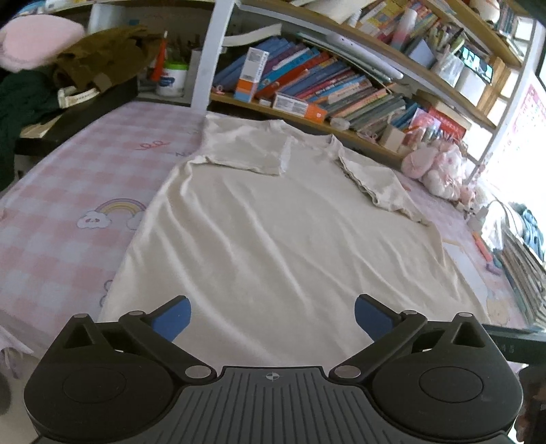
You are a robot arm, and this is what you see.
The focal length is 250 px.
(1) Which is at less depth: the surface at column 355, row 332 or the surface at column 82, row 97?
Solution: surface at column 355, row 332
(2) Need the farther of the surface at column 238, row 41 and the surface at column 375, row 84 from the camera.
Solution: surface at column 375, row 84
(3) Check whether the surface at column 118, row 245 lies at a greater depth than the surface at column 246, row 184.
Solution: No.
